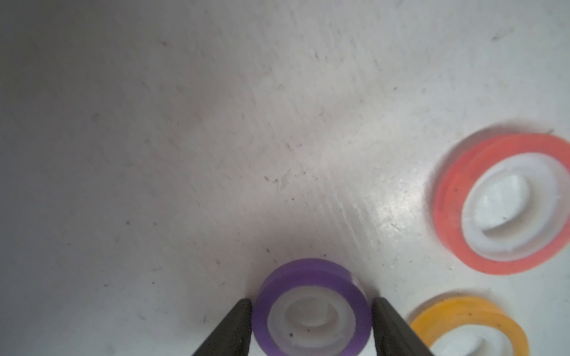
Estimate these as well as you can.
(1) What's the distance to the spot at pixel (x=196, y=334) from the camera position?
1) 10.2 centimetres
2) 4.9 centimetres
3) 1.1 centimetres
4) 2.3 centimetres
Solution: 1) 10.2 centimetres
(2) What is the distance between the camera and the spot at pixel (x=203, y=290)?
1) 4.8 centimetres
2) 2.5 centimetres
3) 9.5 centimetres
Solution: 3) 9.5 centimetres
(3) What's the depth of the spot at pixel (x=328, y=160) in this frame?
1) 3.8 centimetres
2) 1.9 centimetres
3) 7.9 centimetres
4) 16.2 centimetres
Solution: 3) 7.9 centimetres
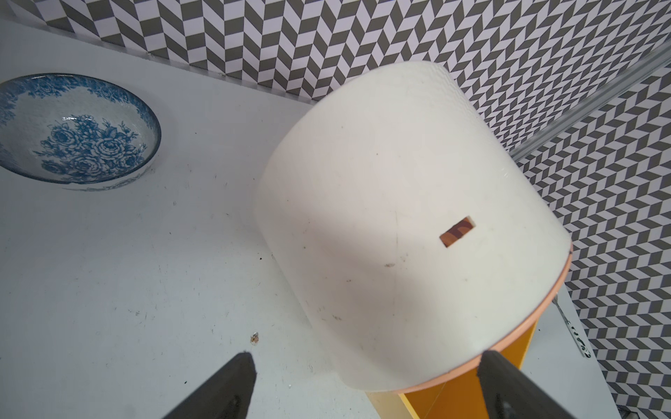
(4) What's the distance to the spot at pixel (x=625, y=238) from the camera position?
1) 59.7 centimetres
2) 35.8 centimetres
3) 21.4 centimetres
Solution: 1) 59.7 centimetres
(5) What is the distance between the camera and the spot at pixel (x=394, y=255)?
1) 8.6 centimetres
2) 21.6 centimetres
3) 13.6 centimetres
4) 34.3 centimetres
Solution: 3) 13.6 centimetres
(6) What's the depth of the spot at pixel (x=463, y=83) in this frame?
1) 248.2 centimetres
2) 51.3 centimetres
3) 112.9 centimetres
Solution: 2) 51.3 centimetres
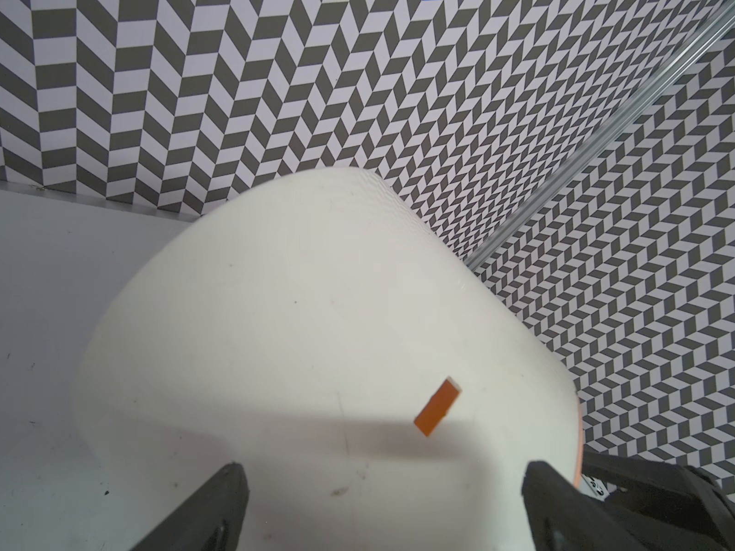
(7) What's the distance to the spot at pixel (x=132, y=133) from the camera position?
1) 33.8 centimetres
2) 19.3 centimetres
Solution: 1) 33.8 centimetres
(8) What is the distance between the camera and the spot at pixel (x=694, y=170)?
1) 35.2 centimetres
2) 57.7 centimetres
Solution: 2) 57.7 centimetres
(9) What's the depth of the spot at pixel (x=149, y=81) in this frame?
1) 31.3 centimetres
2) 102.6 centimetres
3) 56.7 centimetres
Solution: 1) 31.3 centimetres
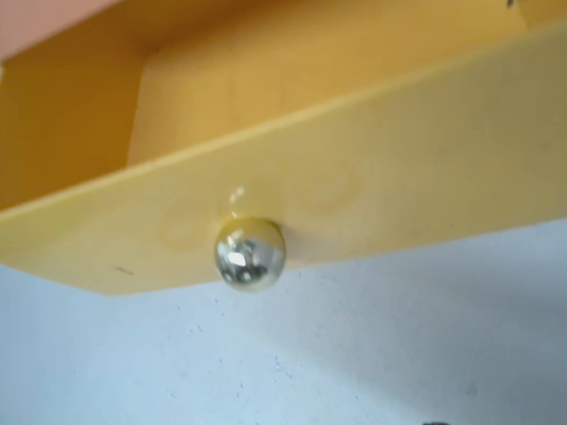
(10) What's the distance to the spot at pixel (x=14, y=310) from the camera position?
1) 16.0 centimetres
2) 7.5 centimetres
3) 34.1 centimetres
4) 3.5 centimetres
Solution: 3) 34.1 centimetres
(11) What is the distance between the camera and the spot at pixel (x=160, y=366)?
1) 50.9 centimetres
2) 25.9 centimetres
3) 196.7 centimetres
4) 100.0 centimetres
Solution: 2) 25.9 centimetres
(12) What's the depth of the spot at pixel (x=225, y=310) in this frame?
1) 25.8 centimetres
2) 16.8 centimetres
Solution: 1) 25.8 centimetres
